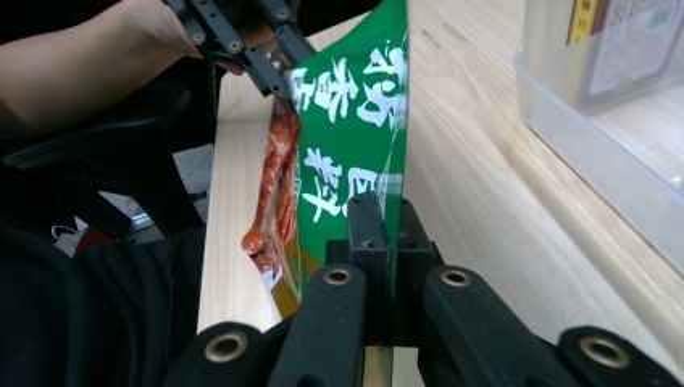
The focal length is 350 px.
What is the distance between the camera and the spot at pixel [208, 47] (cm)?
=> 20.5 centimeters
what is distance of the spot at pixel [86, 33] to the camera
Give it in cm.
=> 31.8 centimeters
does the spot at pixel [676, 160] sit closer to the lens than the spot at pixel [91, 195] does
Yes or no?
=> Yes
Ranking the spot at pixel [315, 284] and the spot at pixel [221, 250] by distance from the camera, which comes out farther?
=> The spot at pixel [221, 250]
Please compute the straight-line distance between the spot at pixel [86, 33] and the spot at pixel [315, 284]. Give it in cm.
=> 37.7 centimeters
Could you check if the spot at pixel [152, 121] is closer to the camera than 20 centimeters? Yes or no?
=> No
